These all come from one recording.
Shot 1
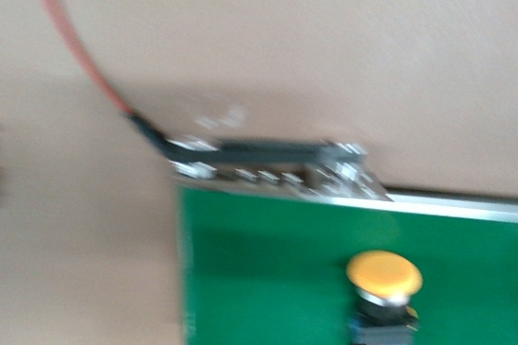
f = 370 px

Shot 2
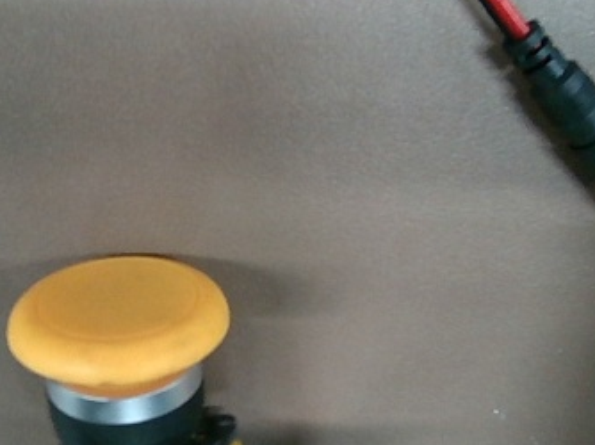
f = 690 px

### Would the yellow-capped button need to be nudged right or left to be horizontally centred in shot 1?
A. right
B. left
B

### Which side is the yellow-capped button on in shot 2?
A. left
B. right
A

